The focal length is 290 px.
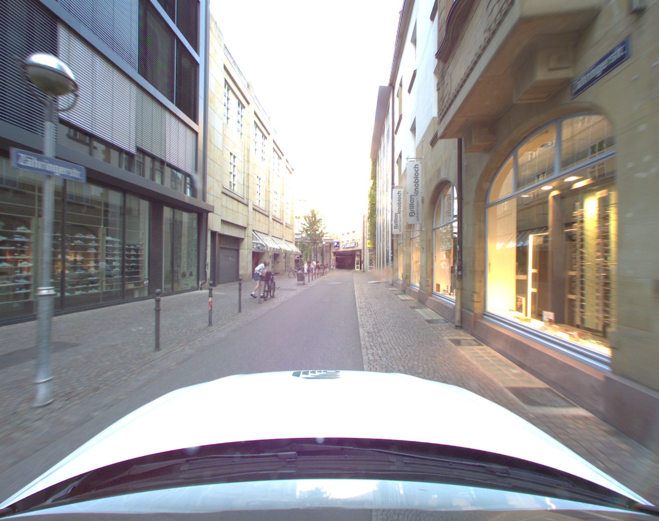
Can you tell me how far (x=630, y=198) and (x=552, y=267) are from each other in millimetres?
2065

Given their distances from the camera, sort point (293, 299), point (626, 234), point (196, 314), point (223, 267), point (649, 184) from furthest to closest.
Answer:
1. point (223, 267)
2. point (293, 299)
3. point (196, 314)
4. point (626, 234)
5. point (649, 184)

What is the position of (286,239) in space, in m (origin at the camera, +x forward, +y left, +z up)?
(32.99, 5.03, 2.36)

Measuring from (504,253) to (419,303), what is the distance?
176 inches

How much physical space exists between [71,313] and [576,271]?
1084 cm

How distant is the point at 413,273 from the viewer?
45.0 feet

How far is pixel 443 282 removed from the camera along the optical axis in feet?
32.6

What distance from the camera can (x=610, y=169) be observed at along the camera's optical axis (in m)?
2.85

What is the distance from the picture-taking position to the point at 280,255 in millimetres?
31371

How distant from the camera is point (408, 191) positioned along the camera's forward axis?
34.4ft

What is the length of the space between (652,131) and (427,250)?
24.7 ft

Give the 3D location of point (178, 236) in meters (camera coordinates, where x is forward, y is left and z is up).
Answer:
(14.29, 7.66, 1.17)

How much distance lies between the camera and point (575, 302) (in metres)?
3.94

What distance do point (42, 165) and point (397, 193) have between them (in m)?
13.3

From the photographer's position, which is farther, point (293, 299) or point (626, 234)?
point (293, 299)

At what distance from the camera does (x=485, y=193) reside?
5960 millimetres

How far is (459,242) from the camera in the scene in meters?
6.58

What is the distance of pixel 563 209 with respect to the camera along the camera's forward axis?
14.6ft

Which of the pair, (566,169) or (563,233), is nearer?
(566,169)

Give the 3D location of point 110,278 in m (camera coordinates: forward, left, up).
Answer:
(8.97, 7.03, -0.56)

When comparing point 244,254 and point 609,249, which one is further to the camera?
point 244,254

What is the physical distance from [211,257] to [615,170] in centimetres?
1596

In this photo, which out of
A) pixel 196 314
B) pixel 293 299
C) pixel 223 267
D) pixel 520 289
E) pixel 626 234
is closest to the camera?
pixel 626 234
